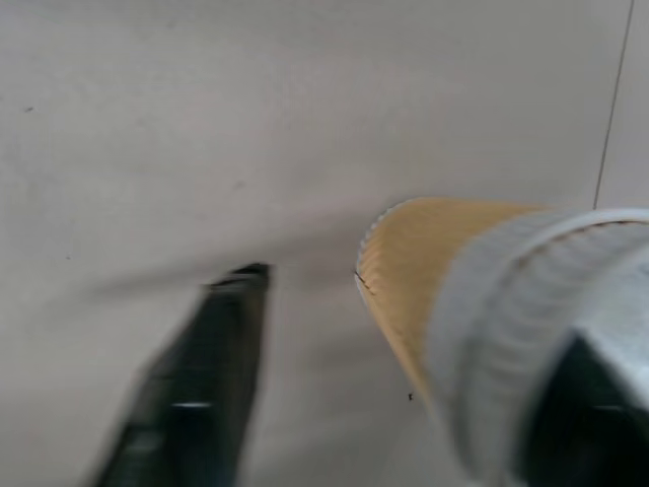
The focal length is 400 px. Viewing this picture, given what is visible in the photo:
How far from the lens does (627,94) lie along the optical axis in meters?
0.183

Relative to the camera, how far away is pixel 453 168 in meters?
0.157

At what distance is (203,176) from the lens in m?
0.124

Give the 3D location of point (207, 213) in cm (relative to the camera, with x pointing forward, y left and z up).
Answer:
(12.7, 3.5, 0.9)

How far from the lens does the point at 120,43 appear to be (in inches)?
4.28

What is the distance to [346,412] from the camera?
13.9 centimetres

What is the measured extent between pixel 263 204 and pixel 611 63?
0.168m

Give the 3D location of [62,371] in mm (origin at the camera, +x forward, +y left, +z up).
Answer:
(121, 79, -40)

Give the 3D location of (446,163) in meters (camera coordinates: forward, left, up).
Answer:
(0.155, -0.050, 0.031)

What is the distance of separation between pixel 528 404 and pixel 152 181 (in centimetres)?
11.0

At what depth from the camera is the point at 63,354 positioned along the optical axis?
0.396 ft

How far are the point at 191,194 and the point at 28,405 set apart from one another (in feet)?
0.265

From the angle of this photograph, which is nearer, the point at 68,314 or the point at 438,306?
the point at 438,306

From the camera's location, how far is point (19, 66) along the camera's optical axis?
102 millimetres

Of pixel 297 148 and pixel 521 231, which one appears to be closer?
pixel 521 231

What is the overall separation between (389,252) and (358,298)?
0.093ft

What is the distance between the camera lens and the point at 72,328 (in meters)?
0.120

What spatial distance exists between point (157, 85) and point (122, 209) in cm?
3.8

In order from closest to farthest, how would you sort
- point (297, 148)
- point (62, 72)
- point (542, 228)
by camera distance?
point (542, 228) → point (62, 72) → point (297, 148)

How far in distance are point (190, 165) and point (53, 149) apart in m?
0.036

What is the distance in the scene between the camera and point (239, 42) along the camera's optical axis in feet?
0.392

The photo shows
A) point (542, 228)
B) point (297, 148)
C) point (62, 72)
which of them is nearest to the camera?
point (542, 228)

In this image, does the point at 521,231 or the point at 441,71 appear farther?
the point at 441,71
